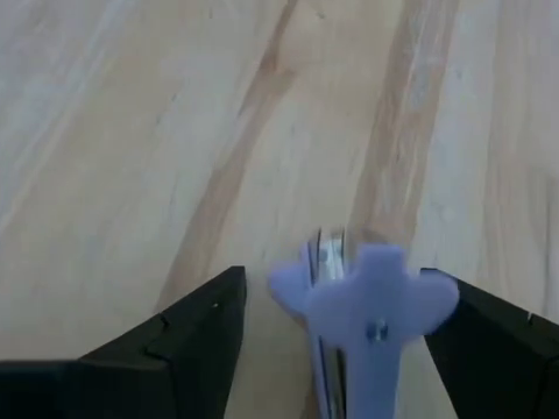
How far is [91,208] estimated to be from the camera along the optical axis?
9.9 cm

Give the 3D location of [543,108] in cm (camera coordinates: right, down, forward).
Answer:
(9.2, -3.5, 12.8)

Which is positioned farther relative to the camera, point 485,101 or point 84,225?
point 485,101

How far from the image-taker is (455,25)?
0.441 feet

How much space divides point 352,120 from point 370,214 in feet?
0.100

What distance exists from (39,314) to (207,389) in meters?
0.046

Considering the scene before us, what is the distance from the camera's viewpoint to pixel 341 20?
128 mm

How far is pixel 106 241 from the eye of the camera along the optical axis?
9.7 centimetres

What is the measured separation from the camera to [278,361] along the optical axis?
0.093 m

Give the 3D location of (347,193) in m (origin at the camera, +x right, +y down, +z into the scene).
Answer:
(0.020, -0.005, 0.109)

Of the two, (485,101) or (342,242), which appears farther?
(485,101)

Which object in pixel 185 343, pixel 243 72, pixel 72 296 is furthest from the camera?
pixel 243 72

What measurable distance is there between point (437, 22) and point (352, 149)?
6.4 cm

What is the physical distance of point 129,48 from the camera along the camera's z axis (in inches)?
4.50

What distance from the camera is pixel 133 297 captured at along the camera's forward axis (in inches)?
3.68

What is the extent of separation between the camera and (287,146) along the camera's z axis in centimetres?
11.1

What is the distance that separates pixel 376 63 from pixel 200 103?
2.34 inches
